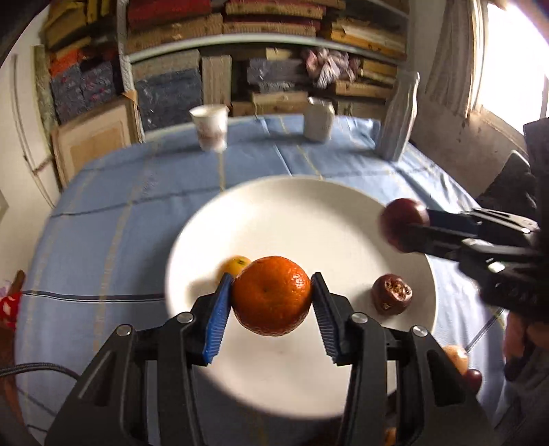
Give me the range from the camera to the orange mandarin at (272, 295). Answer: 100 millimeters.
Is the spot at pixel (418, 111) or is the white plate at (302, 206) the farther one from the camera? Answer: The spot at pixel (418, 111).
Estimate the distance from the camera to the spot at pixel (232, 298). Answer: 108 millimeters.
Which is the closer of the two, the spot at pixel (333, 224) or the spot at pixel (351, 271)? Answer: The spot at pixel (351, 271).
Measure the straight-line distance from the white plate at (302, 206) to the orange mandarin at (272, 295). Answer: 174 millimeters.
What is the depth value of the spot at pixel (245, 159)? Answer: 370 millimeters.
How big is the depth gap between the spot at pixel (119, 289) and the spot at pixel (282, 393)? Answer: 70 millimeters.
